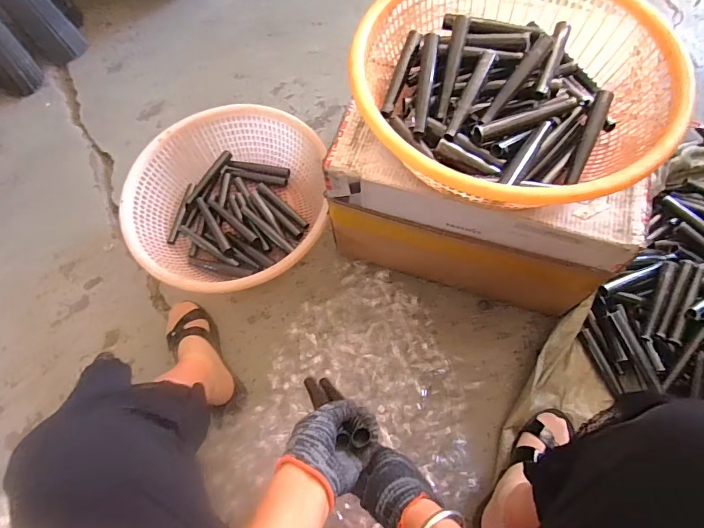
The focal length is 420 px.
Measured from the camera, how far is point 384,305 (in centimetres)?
79.7

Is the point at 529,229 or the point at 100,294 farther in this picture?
the point at 100,294

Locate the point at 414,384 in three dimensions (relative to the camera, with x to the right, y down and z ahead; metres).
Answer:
(0.110, 0.213, 0.753)

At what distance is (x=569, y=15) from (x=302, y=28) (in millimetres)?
742

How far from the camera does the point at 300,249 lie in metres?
0.763

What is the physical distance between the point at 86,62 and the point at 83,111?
0.164m

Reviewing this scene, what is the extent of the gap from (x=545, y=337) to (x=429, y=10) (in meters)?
0.594

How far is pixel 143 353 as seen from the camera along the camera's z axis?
0.842 meters

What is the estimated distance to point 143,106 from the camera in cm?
104.8

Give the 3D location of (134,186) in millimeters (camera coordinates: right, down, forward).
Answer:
(-427, -153, 830)

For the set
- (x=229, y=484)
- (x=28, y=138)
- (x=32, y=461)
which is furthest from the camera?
(x=28, y=138)

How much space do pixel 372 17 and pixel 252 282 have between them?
46.4 centimetres

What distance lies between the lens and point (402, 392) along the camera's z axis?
2.376ft

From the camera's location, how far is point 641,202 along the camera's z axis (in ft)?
1.844

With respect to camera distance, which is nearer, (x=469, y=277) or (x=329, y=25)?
(x=469, y=277)

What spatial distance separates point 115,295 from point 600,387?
93.7 centimetres

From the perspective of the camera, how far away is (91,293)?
865 millimetres

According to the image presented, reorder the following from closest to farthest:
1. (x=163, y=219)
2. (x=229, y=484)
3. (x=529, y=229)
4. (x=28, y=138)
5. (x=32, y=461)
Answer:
(x=32, y=461), (x=529, y=229), (x=229, y=484), (x=163, y=219), (x=28, y=138)

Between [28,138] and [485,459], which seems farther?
[28,138]

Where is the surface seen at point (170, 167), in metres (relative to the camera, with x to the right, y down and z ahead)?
(-0.384, -0.205, 0.894)

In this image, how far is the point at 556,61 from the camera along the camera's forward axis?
574mm

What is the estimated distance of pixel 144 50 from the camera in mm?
1124

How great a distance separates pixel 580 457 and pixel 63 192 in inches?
43.04
